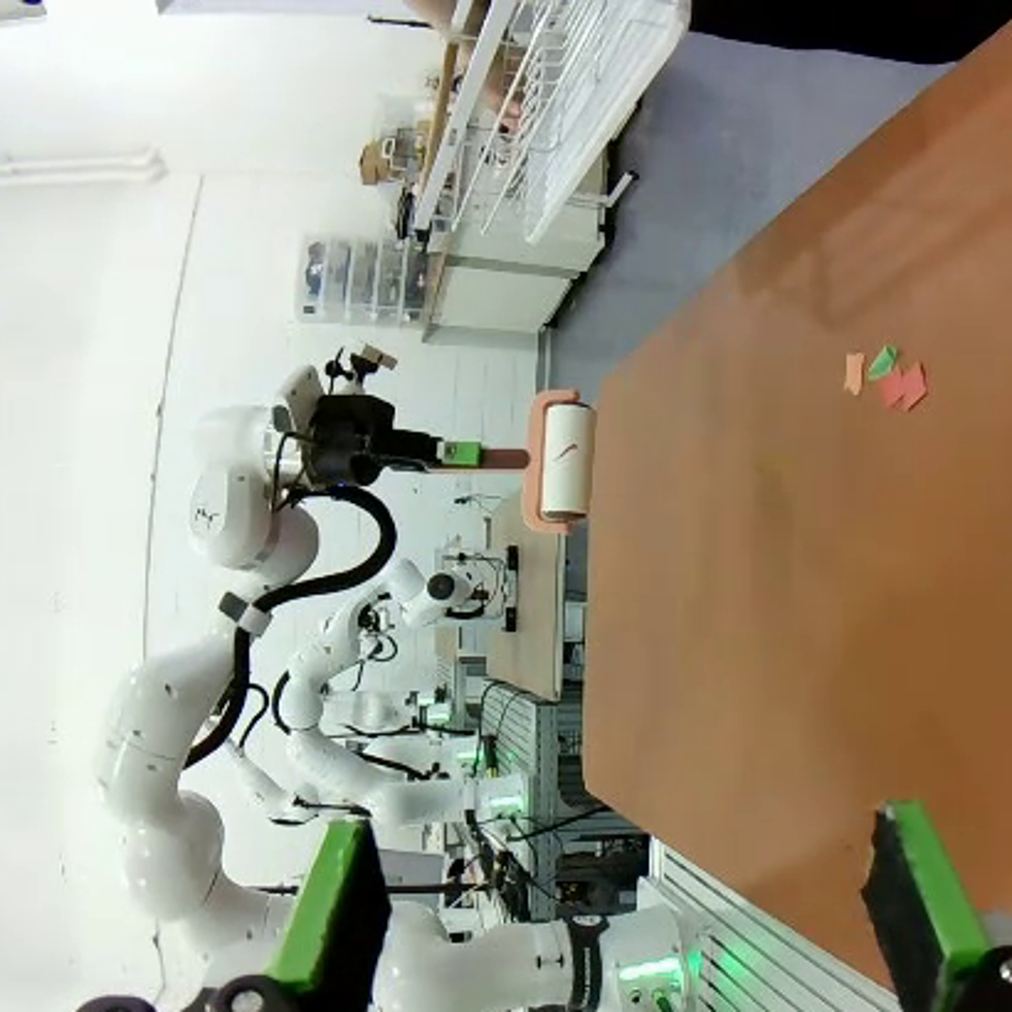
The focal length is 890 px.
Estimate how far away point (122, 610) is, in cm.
326.2
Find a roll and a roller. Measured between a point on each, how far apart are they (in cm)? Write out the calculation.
Roll: at (571, 420), depth ~ 82.0 cm
Roller: at (559, 467), depth ~ 82.2 cm
Gap in the image plane ~ 4.6 cm
Depth gap = 82.2 - 82.0 = 0.2 cm
Straight-line distance = sqrt(gap in the image plane**2 + depth gap**2) = sqrt(4.6**2 + 0.2**2) = 4.6 cm
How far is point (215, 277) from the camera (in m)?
3.445
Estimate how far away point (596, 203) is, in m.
3.479
